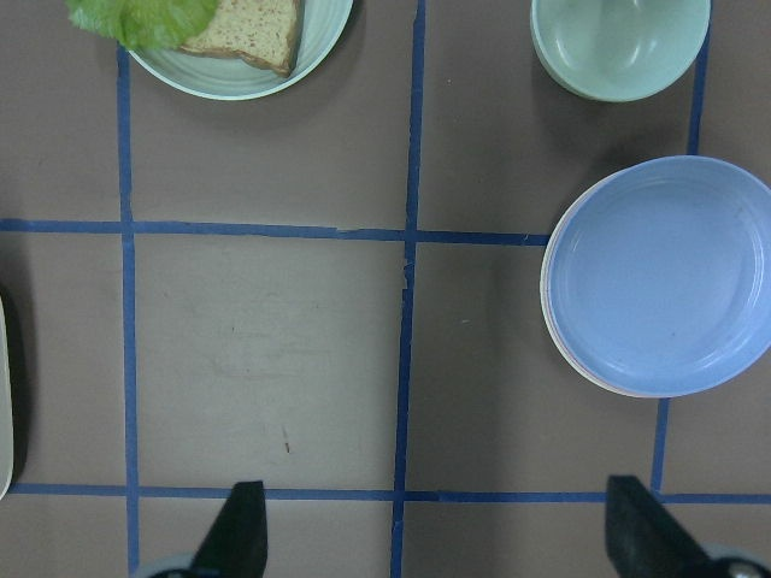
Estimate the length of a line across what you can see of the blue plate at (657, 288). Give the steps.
Physical size ≈ 20.1 cm
Edge pixels: (655, 160), (655, 396)
Size in the image = 396 - 160 = 236 px
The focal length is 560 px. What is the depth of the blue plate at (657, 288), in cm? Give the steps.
Distance = focal length · physical size / size in the image = 560 · 20.1 / 236 = 47.7 cm
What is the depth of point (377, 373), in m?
0.502
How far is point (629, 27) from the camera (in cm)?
46.2
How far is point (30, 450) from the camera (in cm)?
50.1
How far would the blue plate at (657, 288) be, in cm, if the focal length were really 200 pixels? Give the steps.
Distance = focal length · physical size / size in the image = 200 · 20.1 / 236 = 17.0 cm
